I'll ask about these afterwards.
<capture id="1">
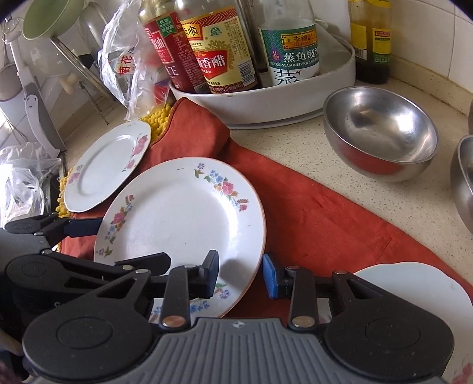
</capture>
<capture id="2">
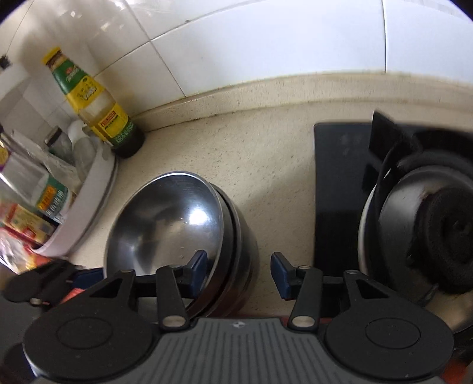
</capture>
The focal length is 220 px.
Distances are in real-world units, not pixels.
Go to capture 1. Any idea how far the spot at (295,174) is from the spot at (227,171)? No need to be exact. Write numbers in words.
three inches
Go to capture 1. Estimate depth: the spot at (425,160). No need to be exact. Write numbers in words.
five inches
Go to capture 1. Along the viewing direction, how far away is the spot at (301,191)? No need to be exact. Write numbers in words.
eight inches
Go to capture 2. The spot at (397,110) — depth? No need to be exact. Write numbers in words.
nine inches
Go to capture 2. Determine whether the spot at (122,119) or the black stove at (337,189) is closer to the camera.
the black stove at (337,189)
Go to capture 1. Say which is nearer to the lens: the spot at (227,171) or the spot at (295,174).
the spot at (227,171)
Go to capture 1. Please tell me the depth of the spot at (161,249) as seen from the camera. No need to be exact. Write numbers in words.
seven inches
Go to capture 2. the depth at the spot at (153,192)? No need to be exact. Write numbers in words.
seven inches
